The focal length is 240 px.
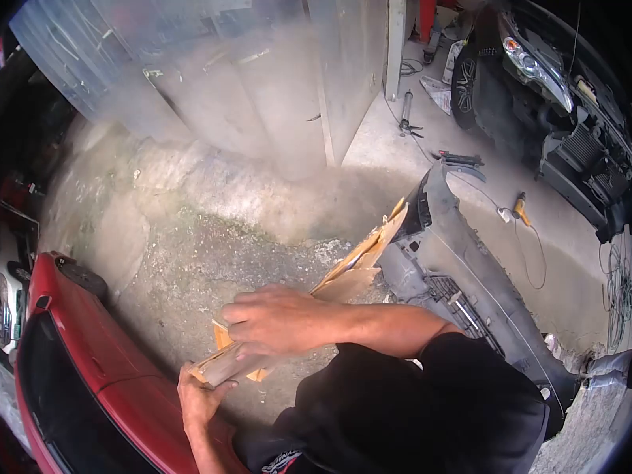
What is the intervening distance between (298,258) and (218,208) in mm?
804

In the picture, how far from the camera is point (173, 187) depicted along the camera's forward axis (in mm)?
2038

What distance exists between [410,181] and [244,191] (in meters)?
1.25

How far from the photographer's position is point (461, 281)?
1300mm

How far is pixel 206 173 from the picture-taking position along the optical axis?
1952mm

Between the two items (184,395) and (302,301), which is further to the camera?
(184,395)

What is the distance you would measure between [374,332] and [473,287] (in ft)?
4.58

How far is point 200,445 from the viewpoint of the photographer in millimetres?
283

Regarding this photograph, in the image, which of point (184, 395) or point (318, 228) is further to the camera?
point (318, 228)

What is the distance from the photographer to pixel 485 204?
4.632 ft

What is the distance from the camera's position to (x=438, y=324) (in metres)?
0.32

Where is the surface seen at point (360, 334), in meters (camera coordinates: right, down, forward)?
(0.058, 0.125, 0.289)

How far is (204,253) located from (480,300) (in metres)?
2.06

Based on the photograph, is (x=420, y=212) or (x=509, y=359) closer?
(x=420, y=212)

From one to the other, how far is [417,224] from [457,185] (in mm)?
981

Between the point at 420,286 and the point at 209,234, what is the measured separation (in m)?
1.62

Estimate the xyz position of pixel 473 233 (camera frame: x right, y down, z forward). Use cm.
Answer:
(87.2, -3.0, 113.4)

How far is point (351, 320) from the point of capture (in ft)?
0.96

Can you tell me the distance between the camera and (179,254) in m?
1.84

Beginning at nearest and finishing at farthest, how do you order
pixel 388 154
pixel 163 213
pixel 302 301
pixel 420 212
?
pixel 302 301 → pixel 420 212 → pixel 388 154 → pixel 163 213

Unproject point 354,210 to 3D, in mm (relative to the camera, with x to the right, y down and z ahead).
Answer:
(257, -177, 1593)

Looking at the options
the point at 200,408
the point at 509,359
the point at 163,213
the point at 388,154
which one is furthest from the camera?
the point at 163,213

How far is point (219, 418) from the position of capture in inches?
47.21
